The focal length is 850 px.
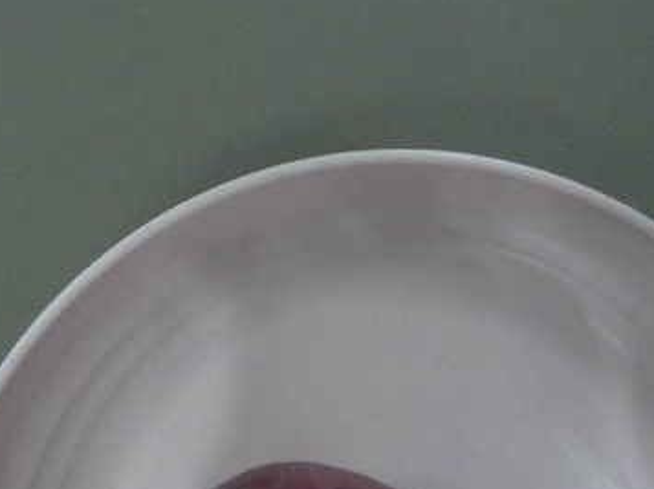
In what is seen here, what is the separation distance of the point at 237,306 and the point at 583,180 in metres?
0.090

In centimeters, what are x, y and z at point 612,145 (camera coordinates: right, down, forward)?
(6.9, -2.4, 21.3)

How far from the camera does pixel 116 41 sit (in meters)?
0.205

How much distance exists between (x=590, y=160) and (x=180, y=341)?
0.108m

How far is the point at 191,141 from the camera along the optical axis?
204mm

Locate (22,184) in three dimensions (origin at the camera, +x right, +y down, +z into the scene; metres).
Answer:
(-0.073, -0.015, 0.200)

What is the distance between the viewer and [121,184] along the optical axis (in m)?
0.202

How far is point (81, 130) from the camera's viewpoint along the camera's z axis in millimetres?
202

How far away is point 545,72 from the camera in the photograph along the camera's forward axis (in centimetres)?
21.3

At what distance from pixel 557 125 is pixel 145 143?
0.330ft

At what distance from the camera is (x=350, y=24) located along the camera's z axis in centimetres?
21.0

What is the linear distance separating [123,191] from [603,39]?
0.407 feet

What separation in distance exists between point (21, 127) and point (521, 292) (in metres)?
0.124

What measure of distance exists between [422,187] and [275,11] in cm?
6.1

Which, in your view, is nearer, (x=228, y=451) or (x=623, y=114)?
(x=228, y=451)

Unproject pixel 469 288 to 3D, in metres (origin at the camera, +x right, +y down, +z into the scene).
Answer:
(0.032, 0.010, 0.196)

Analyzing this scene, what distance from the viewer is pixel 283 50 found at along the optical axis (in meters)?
0.208

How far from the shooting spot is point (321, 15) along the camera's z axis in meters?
0.210

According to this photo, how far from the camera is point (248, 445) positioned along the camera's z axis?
0.627ft

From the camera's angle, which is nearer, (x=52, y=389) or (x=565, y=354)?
(x=52, y=389)
